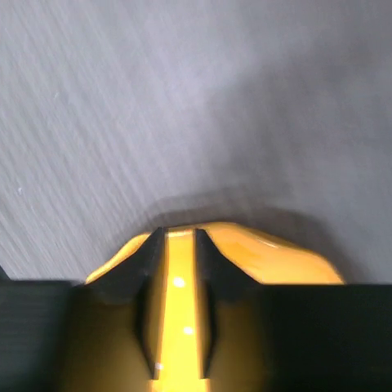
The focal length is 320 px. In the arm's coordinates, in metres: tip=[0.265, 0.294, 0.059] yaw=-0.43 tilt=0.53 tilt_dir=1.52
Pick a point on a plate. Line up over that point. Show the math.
Plate: pixel (180, 310)
Going straight down, the gripper lands at: (196, 197)
Offset right in the picture ≈ -0.008 m
Offset up in the picture ≈ -0.083 m
Picture right, in the arm's axes = (cos(yaw), sin(yaw)) = (cos(-0.43), sin(-0.43)) = (0.909, -0.417)
Picture up, in the arm's axes = (-sin(yaw), cos(yaw)) = (0.417, 0.909)
Move = offset right × picture right + offset up × picture up = -0.008 × (0.909, -0.417) + (-0.083) × (0.417, 0.909) = (-0.042, -0.072) m
Target = tip + move = (0.265, 0.294) + (-0.042, -0.072) = (0.223, 0.222) m
Distance to move = √((-0.042)² + (-0.072)²) = 0.083 m
Lined up already (within 0.02 m)? 0.083 ≥ 0.02, so no
